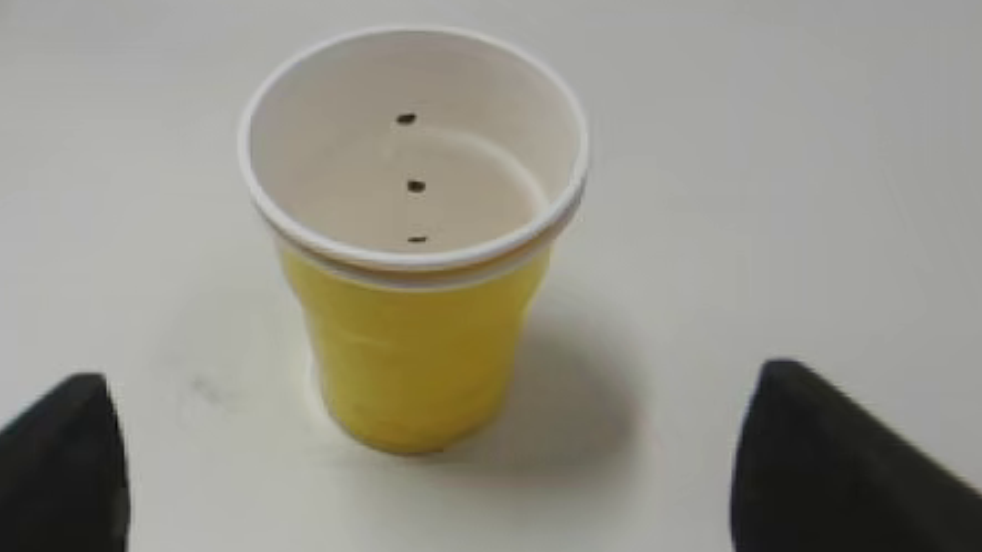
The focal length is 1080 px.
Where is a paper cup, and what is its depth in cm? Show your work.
Pixel: (415, 158)
Endpoints: (374, 32), (504, 398)
Size in pixels = √((504 - 374)² + (398 - 32)²) = 388 px
Real size ≈ 9.2 cm
Depth = focal length · real size / size in pixels = 1080 · 9.2 / 388 = 25.6 cm
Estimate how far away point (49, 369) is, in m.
0.278
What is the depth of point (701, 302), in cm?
29.8
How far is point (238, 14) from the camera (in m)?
0.383
